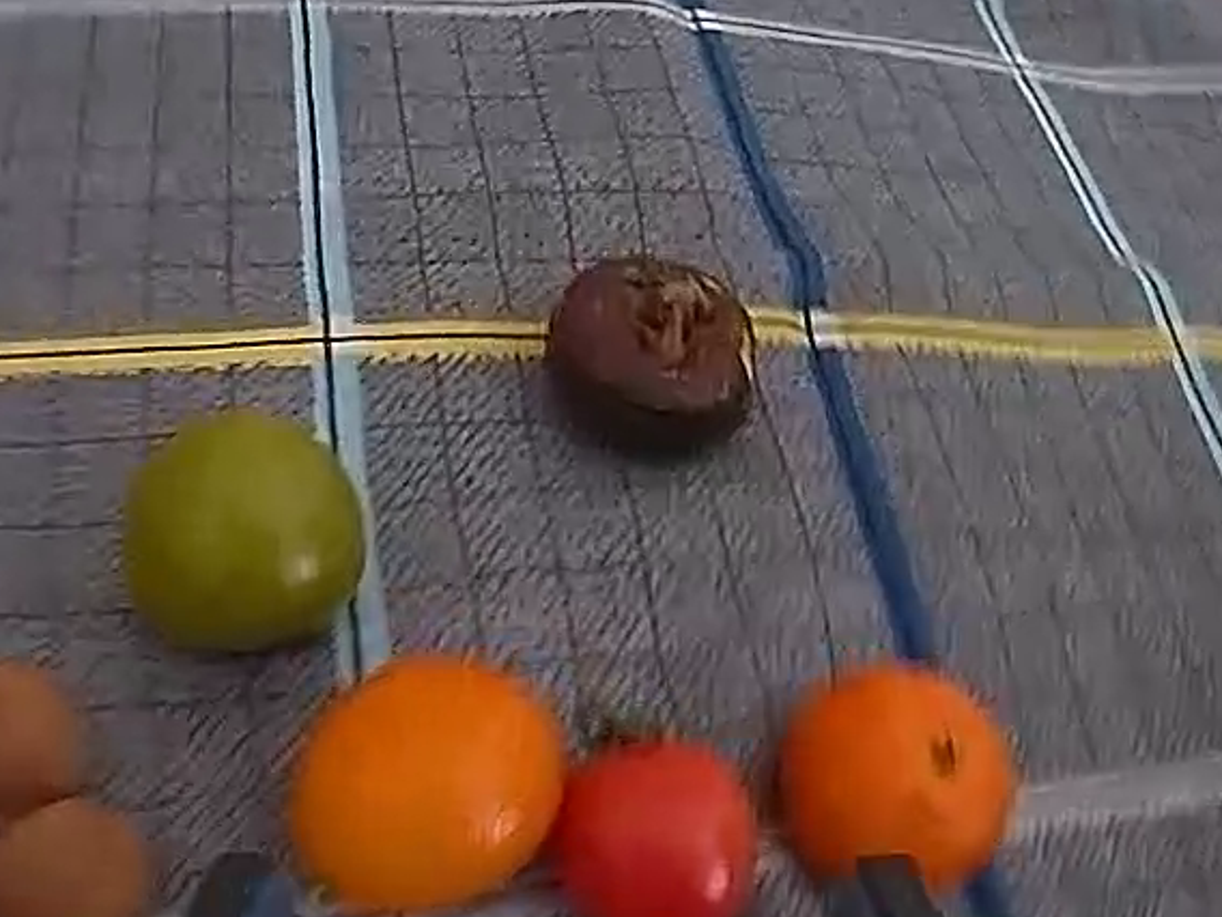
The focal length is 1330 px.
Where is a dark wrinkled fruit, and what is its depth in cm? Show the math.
Pixel: (652, 358)
Opposite edges: (545, 349), (754, 363)
Size in pixels = sqrt((754 - 545)^2 + (363 - 349)^2) = 209 px
Real size ≈ 3.9 cm
Distance from the camera = focal length * real size / size in pixels = 1330 * 3.9 / 209 = 24.8 cm
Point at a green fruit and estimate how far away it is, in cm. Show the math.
Pixel: (244, 530)
Opposite edges: (244, 407), (244, 655)
Size in pixels = 655 - 407 = 248 px
Real size ≈ 3.7 cm
Distance from the camera = focal length * real size / size in pixels = 1330 * 3.7 / 248 = 19.8 cm
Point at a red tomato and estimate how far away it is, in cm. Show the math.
Pixel: (659, 842)
Opposite edges: (547, 844), (760, 844)
Size in pixels = 760 - 547 = 213 px
Real size ≈ 3.1 cm
Distance from the camera = focal length * real size / size in pixels = 1330 * 3.1 / 213 = 19.4 cm
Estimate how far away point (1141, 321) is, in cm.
30.9
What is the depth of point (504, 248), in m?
0.270
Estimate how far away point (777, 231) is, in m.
0.291
